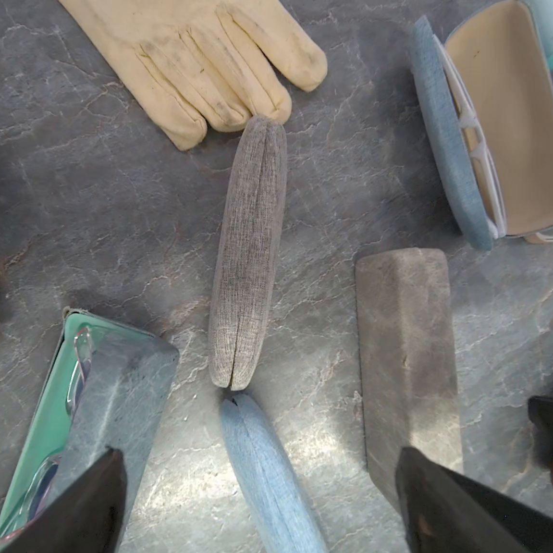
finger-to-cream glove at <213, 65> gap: 24.2 cm
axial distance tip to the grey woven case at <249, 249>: 10.9 cm
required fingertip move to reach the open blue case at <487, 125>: right 17.5 cm / up 7.8 cm / forward 20.3 cm
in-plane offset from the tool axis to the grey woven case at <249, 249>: left 0.2 cm / up 2.2 cm
